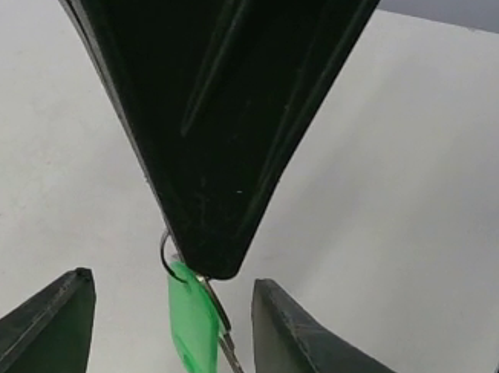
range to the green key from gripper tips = 0.4 in.
